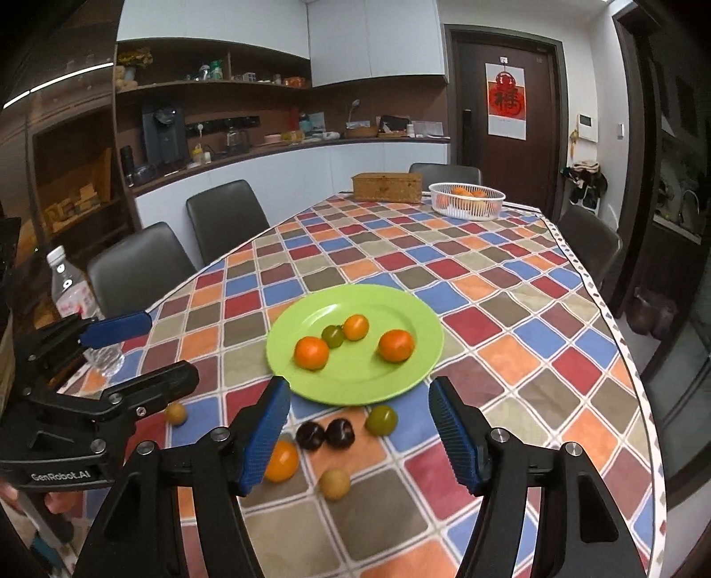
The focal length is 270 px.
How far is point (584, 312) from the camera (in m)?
0.361
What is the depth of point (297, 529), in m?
0.164
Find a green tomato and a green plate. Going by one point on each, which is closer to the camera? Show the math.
Green tomato: at (381, 422), depth ≈ 23.2 cm
Green plate: at (356, 376), depth ≈ 29.8 cm
Compare the depths: 23.2 < 29.8
Answer: green tomato
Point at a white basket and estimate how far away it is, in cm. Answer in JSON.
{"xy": [462, 207], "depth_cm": 76.4}
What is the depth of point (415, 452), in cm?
22.1
